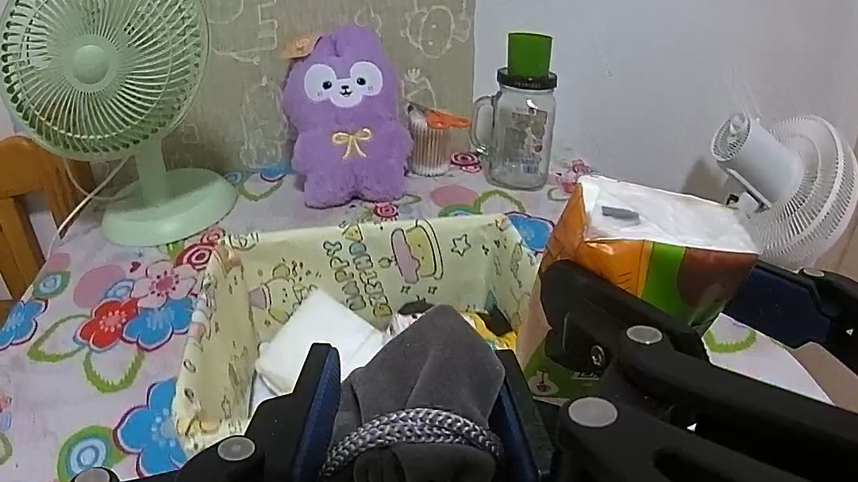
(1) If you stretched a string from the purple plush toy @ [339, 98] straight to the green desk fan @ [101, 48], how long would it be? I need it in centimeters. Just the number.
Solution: 27
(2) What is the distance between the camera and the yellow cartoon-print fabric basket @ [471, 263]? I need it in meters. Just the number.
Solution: 0.34
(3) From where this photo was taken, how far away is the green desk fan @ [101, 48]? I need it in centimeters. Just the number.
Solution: 34
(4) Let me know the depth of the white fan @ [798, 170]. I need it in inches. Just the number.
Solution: 24
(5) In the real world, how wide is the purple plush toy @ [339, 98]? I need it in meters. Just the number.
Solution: 0.12
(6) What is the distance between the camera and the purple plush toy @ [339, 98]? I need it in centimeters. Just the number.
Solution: 54
